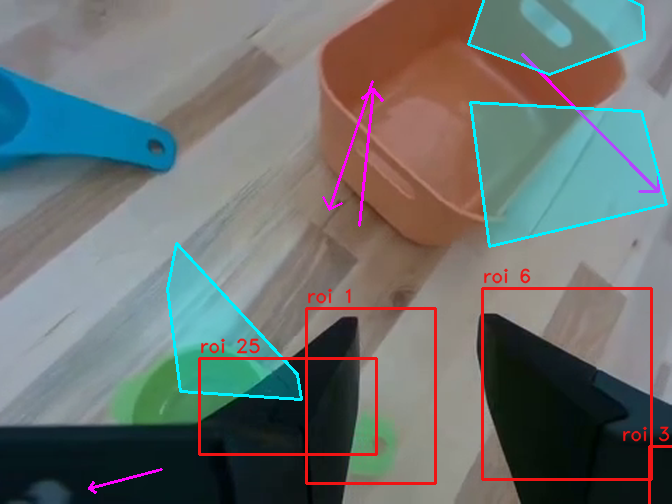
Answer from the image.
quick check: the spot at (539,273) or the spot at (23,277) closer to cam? the spot at (23,277)
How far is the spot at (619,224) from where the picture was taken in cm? roughly 35.9 cm
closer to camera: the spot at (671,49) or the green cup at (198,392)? the green cup at (198,392)
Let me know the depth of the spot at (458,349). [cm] roughly 28.9 cm
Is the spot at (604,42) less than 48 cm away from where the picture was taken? yep
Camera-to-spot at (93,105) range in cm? roughly 27.6 cm
